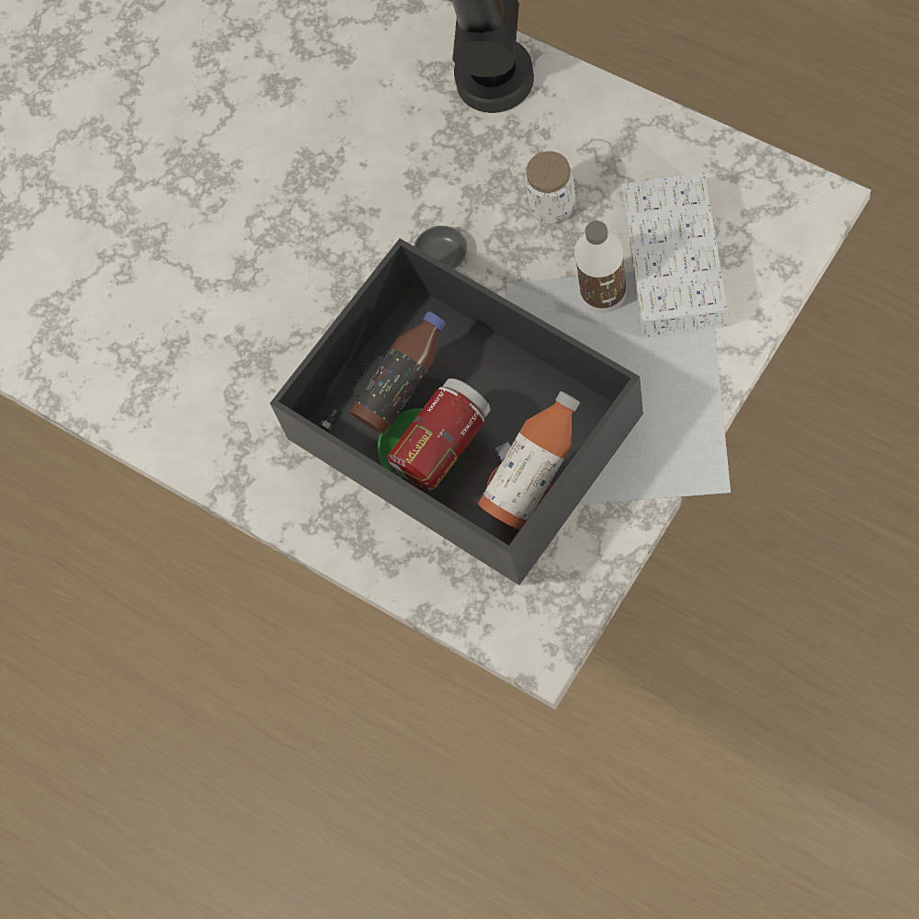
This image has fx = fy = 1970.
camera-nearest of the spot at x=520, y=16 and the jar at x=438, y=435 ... jar at x=438, y=435
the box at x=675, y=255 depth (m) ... 2.8
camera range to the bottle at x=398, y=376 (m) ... 2.7
